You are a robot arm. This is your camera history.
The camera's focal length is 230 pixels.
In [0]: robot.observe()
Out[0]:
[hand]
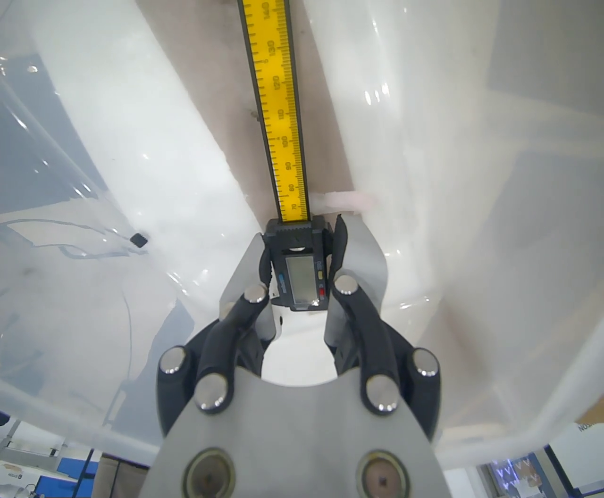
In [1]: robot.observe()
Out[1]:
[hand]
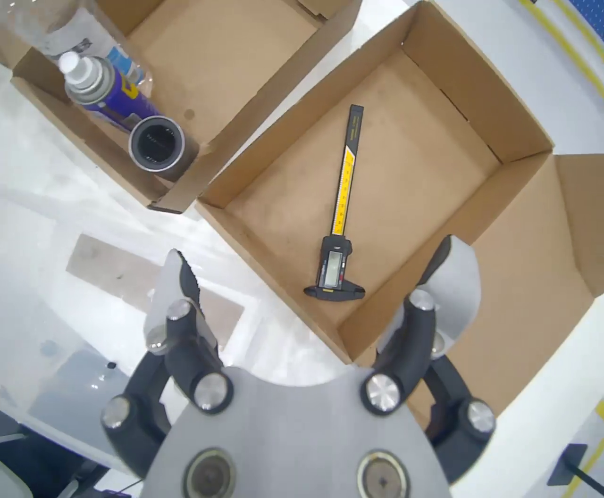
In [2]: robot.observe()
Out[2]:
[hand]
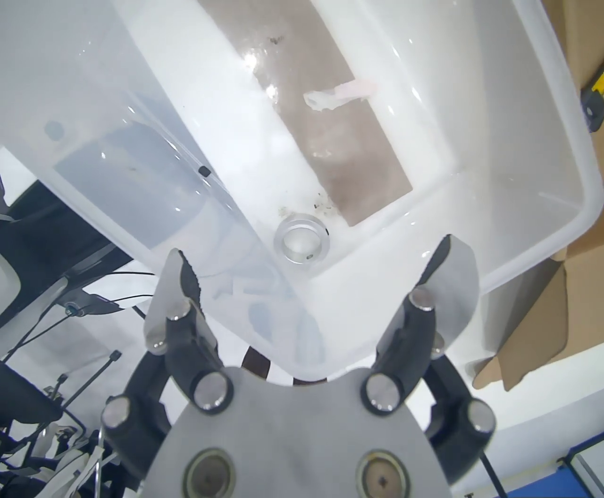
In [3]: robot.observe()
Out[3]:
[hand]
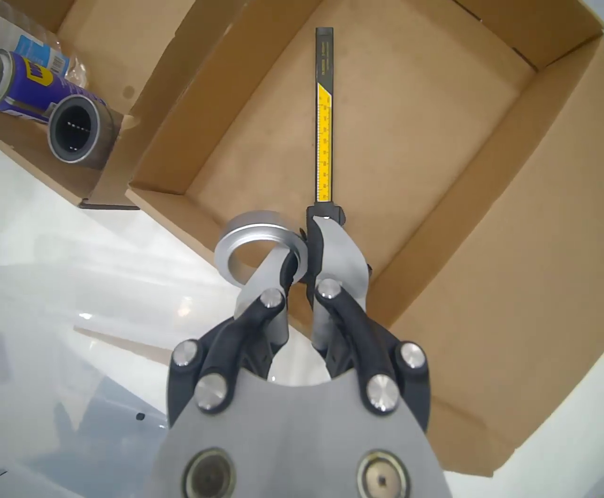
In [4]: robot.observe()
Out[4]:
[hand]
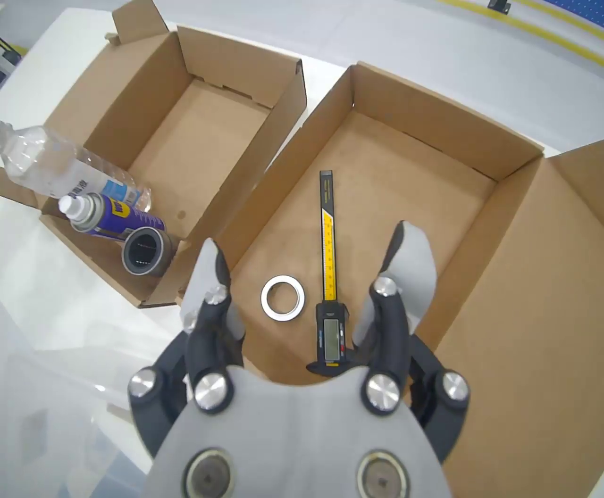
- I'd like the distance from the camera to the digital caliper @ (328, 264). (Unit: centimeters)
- around 25.9 cm
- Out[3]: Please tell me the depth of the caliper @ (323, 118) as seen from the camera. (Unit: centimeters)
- around 20.2 cm
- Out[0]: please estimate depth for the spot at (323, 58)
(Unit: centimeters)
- around 9.0 cm
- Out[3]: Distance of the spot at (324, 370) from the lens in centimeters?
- around 23.3 cm
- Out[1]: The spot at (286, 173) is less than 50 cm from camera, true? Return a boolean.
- true
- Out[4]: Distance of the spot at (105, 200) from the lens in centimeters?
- around 22.2 cm
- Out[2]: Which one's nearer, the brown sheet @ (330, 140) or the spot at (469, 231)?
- the brown sheet @ (330, 140)
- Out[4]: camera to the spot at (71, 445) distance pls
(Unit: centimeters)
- around 26.3 cm
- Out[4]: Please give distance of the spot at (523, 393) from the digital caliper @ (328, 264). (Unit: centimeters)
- around 20.6 cm
